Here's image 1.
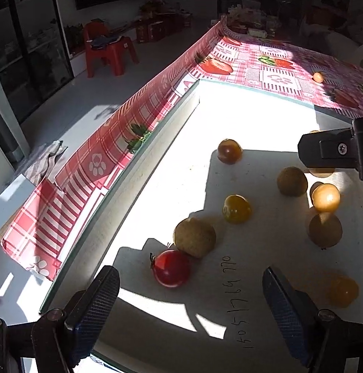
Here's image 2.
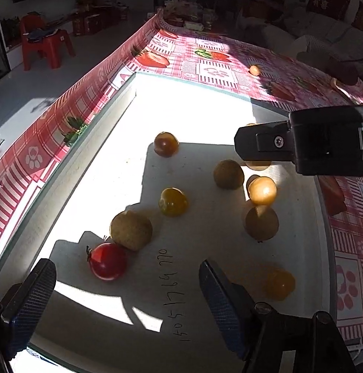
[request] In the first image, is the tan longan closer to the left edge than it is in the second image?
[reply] no
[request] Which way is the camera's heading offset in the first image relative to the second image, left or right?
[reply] left
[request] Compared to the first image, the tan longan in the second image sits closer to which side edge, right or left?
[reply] left
